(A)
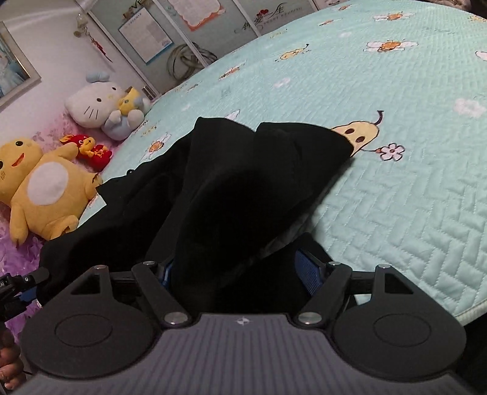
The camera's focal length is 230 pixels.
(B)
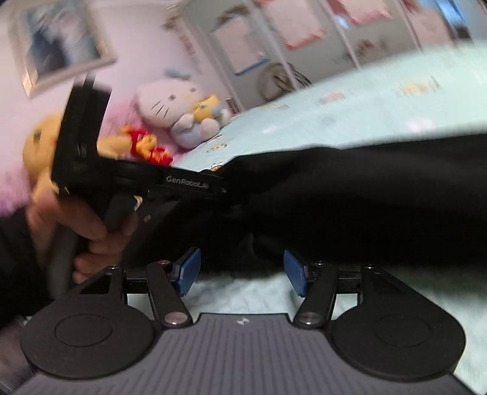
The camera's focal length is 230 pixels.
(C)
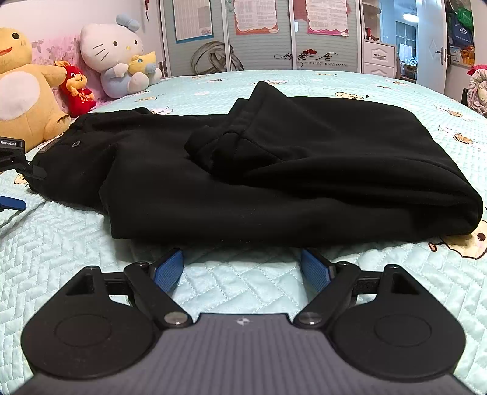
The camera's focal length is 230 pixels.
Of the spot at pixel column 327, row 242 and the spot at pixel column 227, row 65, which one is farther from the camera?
I think the spot at pixel column 227, row 65.
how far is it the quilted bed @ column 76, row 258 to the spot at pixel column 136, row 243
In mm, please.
59 millimetres
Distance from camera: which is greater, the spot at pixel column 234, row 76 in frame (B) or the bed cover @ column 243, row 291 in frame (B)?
Looks like the spot at pixel column 234, row 76 in frame (B).
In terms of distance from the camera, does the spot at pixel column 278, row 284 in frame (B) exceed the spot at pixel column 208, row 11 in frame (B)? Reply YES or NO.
NO
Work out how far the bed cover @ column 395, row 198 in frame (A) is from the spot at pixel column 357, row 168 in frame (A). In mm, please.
Best guess: 63 millimetres.
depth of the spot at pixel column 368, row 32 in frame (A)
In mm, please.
I'd say 481 millimetres.
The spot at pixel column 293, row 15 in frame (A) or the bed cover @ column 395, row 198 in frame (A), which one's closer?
The bed cover @ column 395, row 198 in frame (A) is closer to the camera.
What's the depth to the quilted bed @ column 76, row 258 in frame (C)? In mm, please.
That's 143 millimetres.
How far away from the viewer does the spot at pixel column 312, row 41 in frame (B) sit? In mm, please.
The depth is 1666 millimetres.
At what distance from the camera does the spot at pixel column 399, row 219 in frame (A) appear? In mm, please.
Its depth is about 173 millimetres.
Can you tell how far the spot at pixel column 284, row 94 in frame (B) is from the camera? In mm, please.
2100 millimetres.
